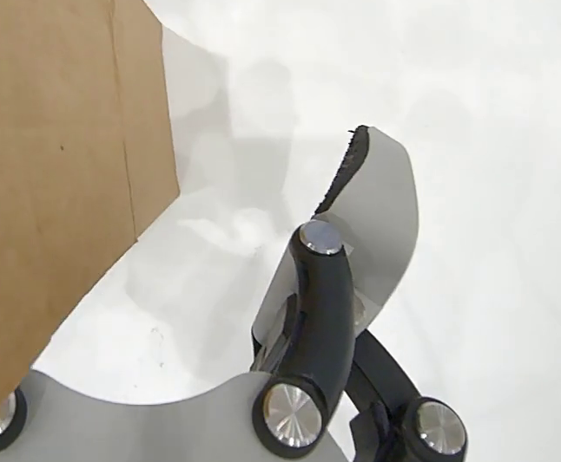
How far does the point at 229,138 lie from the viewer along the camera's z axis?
184 millimetres

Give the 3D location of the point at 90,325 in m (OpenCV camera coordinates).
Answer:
(-0.092, 0.048, 0.202)

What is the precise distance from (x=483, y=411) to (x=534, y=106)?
0.131m

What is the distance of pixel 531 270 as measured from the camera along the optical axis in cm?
20.6

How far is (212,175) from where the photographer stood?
7.39 inches

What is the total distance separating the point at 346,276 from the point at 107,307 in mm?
152

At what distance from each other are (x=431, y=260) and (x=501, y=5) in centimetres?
11.0

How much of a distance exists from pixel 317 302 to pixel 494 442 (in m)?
0.183

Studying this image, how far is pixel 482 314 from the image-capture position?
0.686 ft

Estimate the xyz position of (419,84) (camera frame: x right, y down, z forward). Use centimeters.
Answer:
(5.8, -6.0, 18.4)

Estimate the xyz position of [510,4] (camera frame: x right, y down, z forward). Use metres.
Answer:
(0.095, -0.091, 0.179)

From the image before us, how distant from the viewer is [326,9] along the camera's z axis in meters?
0.173

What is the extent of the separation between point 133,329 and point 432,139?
0.523 ft

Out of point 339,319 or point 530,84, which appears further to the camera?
point 530,84

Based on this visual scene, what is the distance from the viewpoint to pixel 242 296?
0.202 m

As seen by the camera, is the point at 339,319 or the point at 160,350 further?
the point at 160,350

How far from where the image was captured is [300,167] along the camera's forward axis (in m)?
0.189

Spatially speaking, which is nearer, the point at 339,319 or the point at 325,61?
the point at 339,319

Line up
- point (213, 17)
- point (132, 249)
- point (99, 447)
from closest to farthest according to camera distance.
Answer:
point (99, 447)
point (213, 17)
point (132, 249)

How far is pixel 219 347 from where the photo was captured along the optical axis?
0.207 m

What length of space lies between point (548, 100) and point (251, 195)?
12.8cm

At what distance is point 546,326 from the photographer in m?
0.212

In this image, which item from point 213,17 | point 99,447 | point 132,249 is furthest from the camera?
point 132,249
